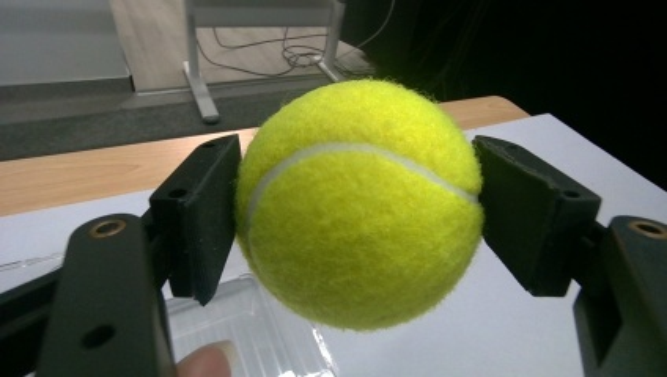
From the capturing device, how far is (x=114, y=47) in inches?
57.53

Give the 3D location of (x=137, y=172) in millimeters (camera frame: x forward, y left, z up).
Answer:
(365, 211, 18)

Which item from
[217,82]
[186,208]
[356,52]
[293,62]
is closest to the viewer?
[186,208]

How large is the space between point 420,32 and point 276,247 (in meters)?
1.871

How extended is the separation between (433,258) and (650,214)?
0.538 metres

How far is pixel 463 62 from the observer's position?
1498 millimetres

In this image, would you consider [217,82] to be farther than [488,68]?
Yes

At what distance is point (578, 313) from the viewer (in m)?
0.075

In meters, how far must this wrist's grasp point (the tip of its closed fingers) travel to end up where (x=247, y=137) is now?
0.352

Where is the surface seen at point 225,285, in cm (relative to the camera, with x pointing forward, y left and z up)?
(26.0, 8.2, -7.4)

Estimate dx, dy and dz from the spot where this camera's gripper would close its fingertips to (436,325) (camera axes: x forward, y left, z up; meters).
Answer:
(0.164, -0.077, -0.114)

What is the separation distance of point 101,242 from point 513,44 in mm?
1573

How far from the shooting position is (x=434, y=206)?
0.083 metres

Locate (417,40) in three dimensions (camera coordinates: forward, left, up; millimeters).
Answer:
(1746, -431, 765)

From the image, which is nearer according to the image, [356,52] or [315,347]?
[315,347]

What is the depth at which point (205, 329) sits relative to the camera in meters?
0.234

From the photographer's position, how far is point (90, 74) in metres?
1.486

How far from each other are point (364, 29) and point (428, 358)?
6.498ft

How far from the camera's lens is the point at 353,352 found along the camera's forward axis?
24.4 cm

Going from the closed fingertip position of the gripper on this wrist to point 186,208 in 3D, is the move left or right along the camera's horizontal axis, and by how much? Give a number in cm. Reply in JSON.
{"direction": "left", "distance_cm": 3.7}

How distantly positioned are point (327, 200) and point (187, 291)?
4.1cm

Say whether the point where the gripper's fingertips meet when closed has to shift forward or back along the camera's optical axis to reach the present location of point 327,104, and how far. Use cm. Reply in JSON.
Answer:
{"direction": "back", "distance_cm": 1.9}

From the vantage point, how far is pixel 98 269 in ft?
0.203

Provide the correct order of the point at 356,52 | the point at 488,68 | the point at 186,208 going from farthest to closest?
the point at 356,52
the point at 488,68
the point at 186,208

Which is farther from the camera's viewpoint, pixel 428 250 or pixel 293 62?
pixel 293 62

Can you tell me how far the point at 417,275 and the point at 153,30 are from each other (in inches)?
97.87

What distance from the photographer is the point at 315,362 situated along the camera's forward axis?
234 millimetres
